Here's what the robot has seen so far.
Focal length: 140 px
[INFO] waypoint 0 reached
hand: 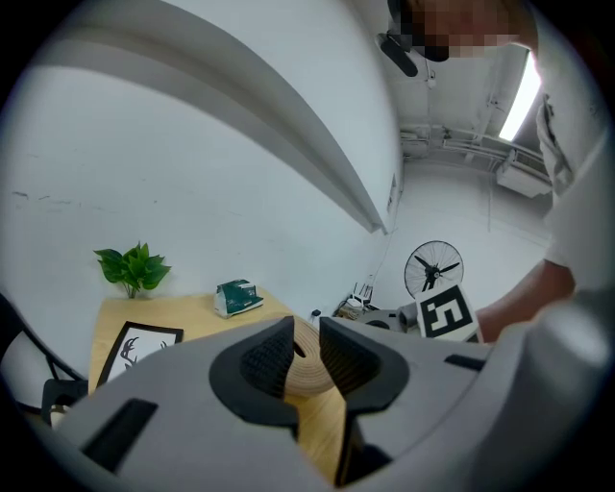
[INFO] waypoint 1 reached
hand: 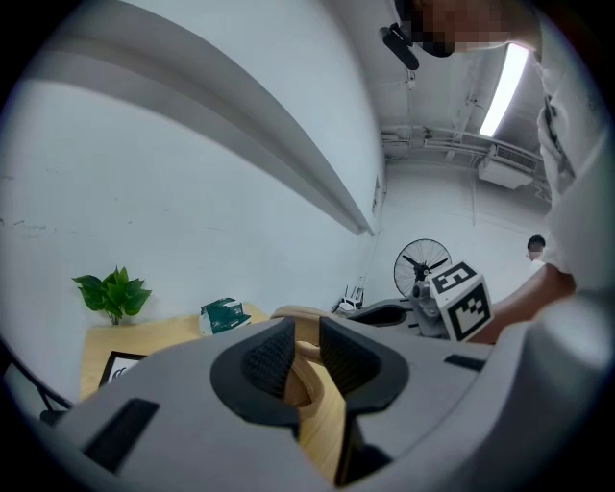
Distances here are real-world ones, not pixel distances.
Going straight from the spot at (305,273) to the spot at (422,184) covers 306.8 cm.
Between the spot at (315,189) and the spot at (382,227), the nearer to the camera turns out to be the spot at (315,189).
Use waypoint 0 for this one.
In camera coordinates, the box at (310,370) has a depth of 23.4 cm.
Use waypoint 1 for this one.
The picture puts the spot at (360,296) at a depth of 225.1 cm.
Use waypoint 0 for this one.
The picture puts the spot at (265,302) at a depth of 56.5 cm.
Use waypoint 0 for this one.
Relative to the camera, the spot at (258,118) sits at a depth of 43.5 cm.
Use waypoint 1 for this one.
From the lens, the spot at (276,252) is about 74.7 cm away.
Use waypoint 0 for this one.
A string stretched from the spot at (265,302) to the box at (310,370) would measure 37.7 cm.
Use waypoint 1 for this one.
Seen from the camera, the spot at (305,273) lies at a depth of 104.5 cm.
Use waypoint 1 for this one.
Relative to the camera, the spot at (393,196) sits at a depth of 264.3 cm.
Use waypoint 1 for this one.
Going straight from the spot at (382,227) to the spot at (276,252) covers 255.8 cm.
